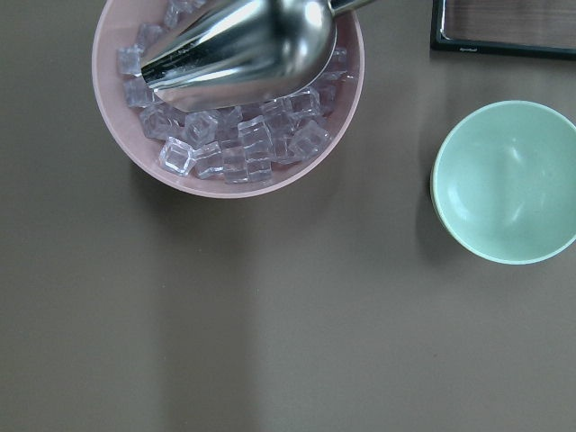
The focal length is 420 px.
Check: the green bowl at x=506, y=180 nearer than 60 cm to camera? Write 1 for yes and 0 for no.
1
In this picture, how far from the camera is point x=454, y=256? Use centimeters.
Somewhere near 39.2 cm.
Tell me which of point x=227, y=103 and point x=166, y=355 sits nearer to the lens.
Point x=227, y=103 is closer to the camera.
Camera-to-point x=367, y=343 range? Use centimeters.
Depth: 39.2 cm.
Identify whichever of point x=285, y=86 and point x=79, y=194 lies farther from the camera.
point x=79, y=194
Please tell me the depth of point x=302, y=241 as seen from the camera. Use centimeters.
Point x=302, y=241 sits about 39.4 cm away.
Can you measure the green bowl at x=506, y=180 to point x=166, y=355? Use centimeters.
It's about 35.6 cm.
Estimate, in the real 3D scene, the distance from point x=367, y=343 to point x=454, y=256. Use centimeters.
That's roughly 11.6 cm.
